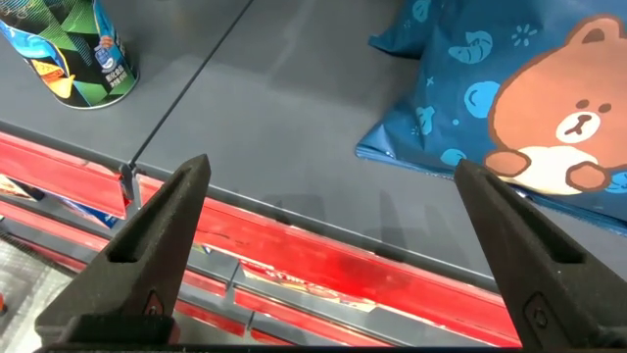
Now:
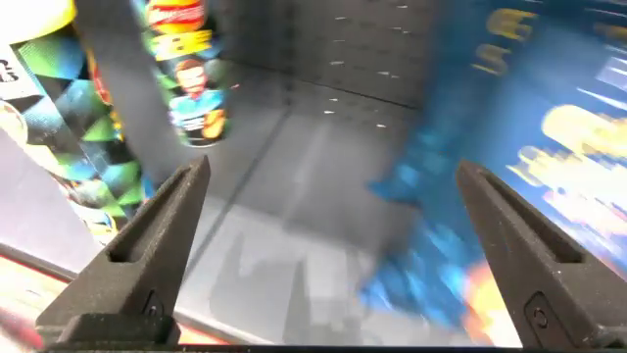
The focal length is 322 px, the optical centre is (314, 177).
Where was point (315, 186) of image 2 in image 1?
[307, 42]
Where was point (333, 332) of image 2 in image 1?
[325, 185]
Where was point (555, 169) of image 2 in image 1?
out of view
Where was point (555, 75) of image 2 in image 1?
out of view
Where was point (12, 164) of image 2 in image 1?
out of view
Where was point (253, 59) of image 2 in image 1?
out of view
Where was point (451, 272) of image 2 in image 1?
[471, 90]
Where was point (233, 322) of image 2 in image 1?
hidden
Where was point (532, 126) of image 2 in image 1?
out of view
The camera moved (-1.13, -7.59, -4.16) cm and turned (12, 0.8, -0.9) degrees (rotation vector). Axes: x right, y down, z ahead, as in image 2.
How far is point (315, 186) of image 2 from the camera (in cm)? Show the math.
In image 1: (307, 42)
Lens distortion: small
Without the rotation = (307, 42) rotated by (-12, -0.8, 0.9) degrees = (305, 116)
Disparity in y = 116 - 186 = -70 px
Pixels from centre = 116 - 177 = -61 px
Depth = (focal length · move down - pixels from centre · move ahead) / disparity = (322 · (-7.59) - (-61) · (-4.16)) / (-70) = (-2443.98 - 253.76) / (-70) = -2697.74 / (-70) = 38.5 cm
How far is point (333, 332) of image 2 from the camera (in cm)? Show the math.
In image 1: (325, 185)
Lens distortion: small
Without the rotation = (325, 185) rotated by (-12, -0.8, 0.9) degrees = (320, 254)
Disparity in y = 254 - 332 = -78 px
Pixels from centre = 254 - 177 = 77 px
Depth = (focal length · move down - pixels from centre · move ahead) / disparity = (322 · (-7.59) - 77 · (-4.16)) / (-78) = (-2443.98 - (-320.32)) / (-78) = -2123.66 / (-78) = 27.2 cm
